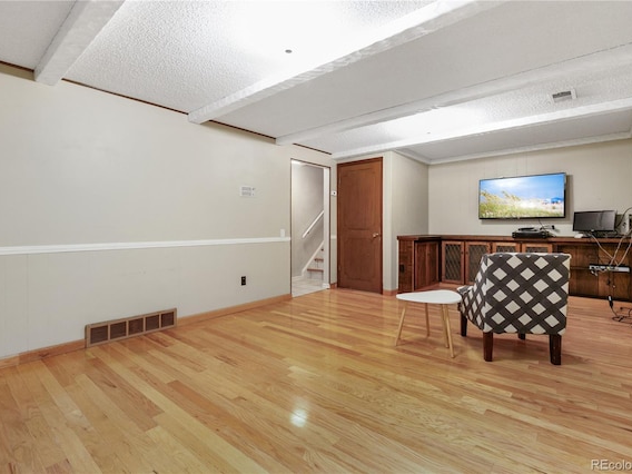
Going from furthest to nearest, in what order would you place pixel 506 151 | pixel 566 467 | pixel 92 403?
pixel 506 151 > pixel 92 403 > pixel 566 467

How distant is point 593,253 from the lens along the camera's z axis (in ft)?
15.4

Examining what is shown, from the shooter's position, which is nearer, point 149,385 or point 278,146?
point 149,385

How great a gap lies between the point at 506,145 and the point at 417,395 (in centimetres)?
470

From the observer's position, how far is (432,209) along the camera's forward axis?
21.7 ft

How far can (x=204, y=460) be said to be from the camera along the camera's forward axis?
59.0 inches

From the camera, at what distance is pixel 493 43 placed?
2342 millimetres

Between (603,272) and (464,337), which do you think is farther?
(603,272)

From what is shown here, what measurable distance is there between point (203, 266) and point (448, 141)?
4.01 meters

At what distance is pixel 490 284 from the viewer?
2.58m

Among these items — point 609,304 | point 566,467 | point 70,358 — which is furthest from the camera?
point 609,304

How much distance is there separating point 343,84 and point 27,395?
3386 millimetres

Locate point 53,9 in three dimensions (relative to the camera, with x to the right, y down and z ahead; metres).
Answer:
(-1.60, -1.39, 1.91)

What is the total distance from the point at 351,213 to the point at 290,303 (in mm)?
2019

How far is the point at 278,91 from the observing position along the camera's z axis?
9.46ft

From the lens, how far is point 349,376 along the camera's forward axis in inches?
92.7

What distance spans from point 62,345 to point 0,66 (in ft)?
7.67

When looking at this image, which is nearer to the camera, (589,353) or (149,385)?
(149,385)

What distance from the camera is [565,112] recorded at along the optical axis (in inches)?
146

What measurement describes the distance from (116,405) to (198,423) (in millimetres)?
598

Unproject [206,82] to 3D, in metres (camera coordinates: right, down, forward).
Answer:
(-1.00, -1.40, 2.89)

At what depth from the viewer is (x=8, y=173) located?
2494 millimetres

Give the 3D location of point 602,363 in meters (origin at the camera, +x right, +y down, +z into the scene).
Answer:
(2.27, 1.00, 2.60)
